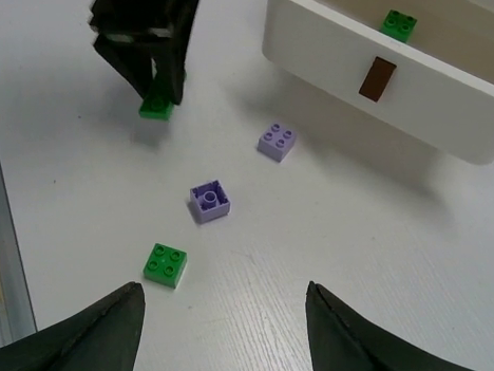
Q: If the drawer at (456, 45) were pushed to the left in the image, would it end up nearer the photo's centre?
A) no B) yes
A: B) yes
Q: With sorted(objs, key=lambda o: -o.x), would the drawer at (456, 45) appear before or after a detection at the image's centre column?
A) before B) after
A: A) before
Q: Compared with the spot now at the image centre, does the green brick at (165, 264) slip out of the picture later or earlier when the camera turns right?
A) later B) earlier
A: B) earlier
Q: If the robot exchanged the positions of the green brick at (165, 264) and the light purple lego at (278, 141), would the light purple lego at (278, 141) appear on the right or left of the green brick at (165, 264)?
A) right B) left
A: B) left
